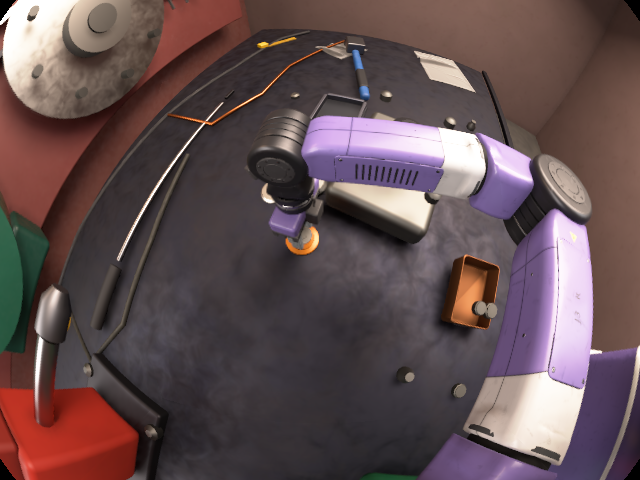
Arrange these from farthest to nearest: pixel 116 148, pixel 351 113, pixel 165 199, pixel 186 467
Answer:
1. pixel 116 148
2. pixel 351 113
3. pixel 165 199
4. pixel 186 467

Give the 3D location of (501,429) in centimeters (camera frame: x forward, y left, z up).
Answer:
(8.2, -11.7, -12.3)

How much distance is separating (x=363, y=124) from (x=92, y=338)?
2.922ft

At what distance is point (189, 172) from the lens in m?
0.631

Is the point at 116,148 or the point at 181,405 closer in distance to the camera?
the point at 181,405

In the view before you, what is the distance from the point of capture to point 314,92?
76.2cm

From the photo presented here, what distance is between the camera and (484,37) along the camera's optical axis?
50.28 inches

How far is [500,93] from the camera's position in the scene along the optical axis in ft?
5.702

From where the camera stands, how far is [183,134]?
0.705 m

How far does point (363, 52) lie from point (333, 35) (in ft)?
1.232

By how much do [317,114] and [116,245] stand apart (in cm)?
78.2

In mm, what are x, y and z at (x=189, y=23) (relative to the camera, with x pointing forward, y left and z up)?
(1022, 992, 1646)

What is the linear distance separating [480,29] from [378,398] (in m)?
2.936

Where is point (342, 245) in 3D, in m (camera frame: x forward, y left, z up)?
(0.534, -0.052, -0.013)

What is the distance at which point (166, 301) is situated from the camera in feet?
1.591

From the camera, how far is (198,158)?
2.136 ft

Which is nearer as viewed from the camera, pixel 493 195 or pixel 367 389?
pixel 493 195

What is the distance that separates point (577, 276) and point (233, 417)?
0.612 meters

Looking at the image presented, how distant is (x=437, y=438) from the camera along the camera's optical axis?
0.352m

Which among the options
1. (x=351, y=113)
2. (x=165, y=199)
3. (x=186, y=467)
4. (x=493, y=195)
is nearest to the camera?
(x=493, y=195)

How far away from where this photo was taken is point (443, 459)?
0.336 ft

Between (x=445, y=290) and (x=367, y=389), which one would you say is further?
(x=445, y=290)

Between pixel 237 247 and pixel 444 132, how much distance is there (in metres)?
0.485
